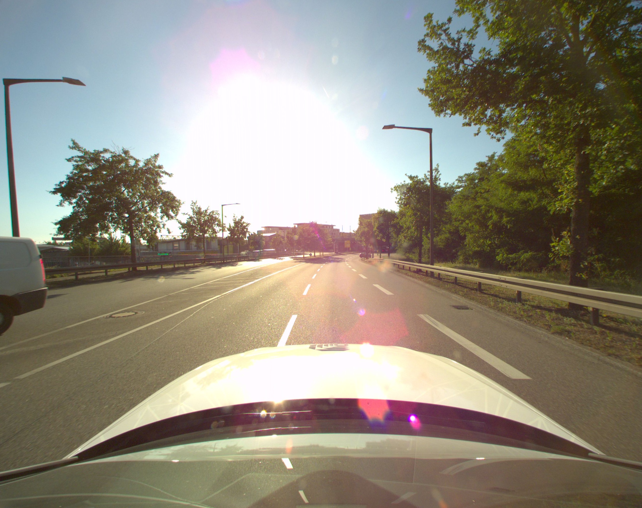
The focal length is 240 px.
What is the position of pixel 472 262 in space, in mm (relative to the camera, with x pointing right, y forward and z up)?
(12380, 20286, -817)

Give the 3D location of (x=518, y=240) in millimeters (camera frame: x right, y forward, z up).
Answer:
(12789, 15961, 752)

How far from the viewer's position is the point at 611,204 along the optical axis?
10147mm

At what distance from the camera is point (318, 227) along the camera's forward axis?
67732 millimetres

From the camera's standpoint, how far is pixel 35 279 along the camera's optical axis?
524 cm

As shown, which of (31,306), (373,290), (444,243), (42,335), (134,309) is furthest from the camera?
(444,243)

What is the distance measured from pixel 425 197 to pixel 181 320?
46.9 feet

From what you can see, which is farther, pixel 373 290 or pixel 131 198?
pixel 131 198

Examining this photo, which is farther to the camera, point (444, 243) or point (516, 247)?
point (444, 243)

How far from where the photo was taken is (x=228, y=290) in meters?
10.3

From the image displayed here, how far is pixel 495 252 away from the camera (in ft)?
57.2

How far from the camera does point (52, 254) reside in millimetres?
5716

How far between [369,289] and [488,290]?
4.26 metres

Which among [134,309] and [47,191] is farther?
[47,191]

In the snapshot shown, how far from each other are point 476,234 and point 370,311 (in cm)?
1986

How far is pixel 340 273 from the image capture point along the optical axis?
18.7 m

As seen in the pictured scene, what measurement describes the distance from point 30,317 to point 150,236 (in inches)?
698

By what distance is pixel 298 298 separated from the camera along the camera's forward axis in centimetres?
832

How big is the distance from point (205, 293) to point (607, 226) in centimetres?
1803

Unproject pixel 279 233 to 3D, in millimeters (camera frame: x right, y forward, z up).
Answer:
(-12716, 66431, 5119)

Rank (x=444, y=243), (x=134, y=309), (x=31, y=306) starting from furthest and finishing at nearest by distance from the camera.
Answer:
(x=444, y=243) > (x=134, y=309) > (x=31, y=306)

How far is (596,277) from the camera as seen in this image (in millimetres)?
11062

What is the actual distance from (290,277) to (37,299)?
1077cm
